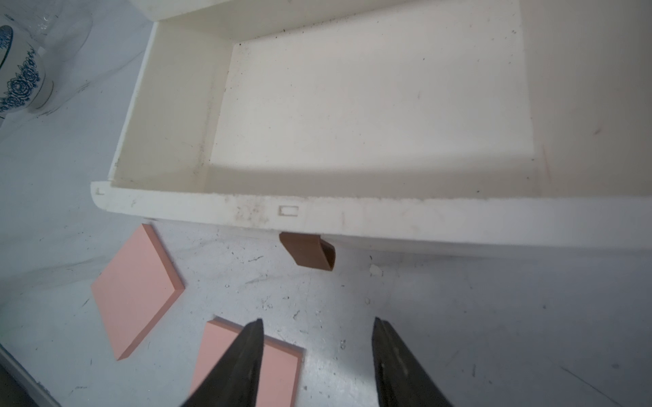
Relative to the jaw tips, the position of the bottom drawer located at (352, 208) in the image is higher.
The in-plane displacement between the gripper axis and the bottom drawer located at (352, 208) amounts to 1.3 centimetres to the right and 4.6 centimetres up.
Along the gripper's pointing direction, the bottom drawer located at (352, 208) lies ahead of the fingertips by 1.8 centimetres.
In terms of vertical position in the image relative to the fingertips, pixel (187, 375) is further down.
